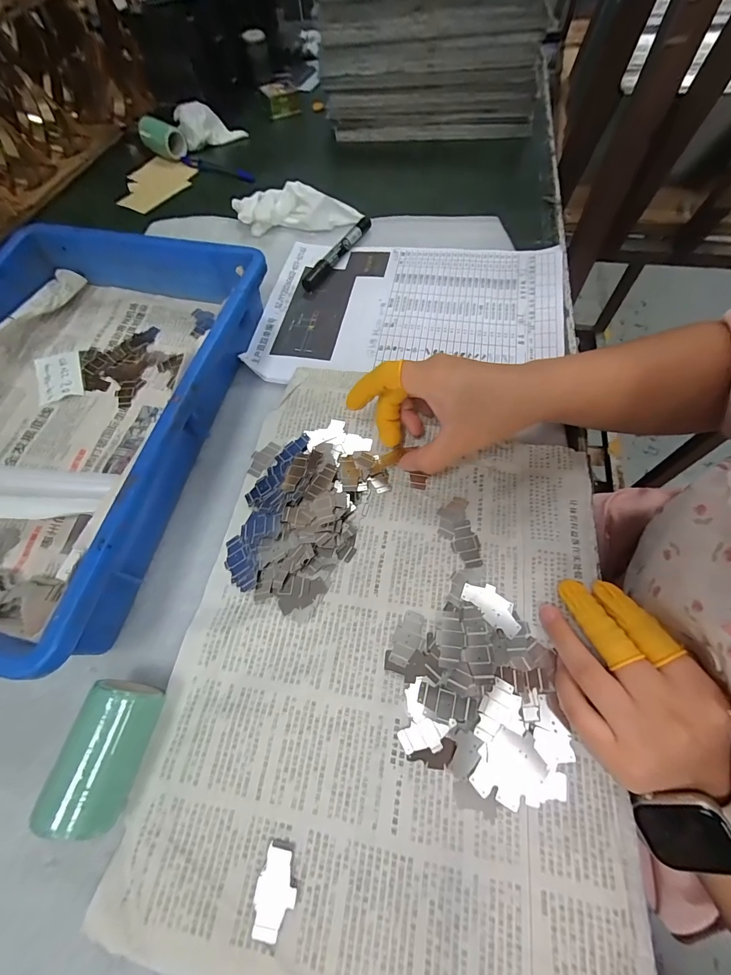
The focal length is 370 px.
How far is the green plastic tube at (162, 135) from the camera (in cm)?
56.7
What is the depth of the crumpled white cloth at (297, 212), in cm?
46.4
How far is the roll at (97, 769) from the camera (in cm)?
20.7
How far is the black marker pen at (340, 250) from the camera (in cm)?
42.9
